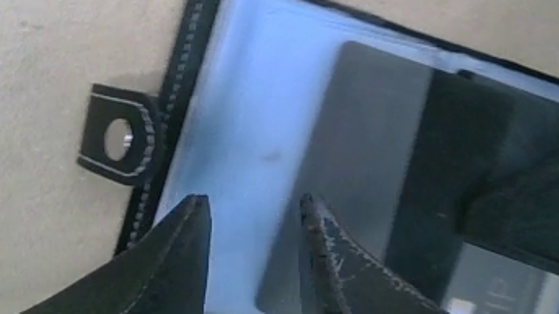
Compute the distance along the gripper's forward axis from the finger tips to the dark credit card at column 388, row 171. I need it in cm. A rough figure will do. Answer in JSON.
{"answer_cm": 3}
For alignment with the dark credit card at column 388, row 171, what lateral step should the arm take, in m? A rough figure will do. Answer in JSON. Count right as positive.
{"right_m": 0.04}
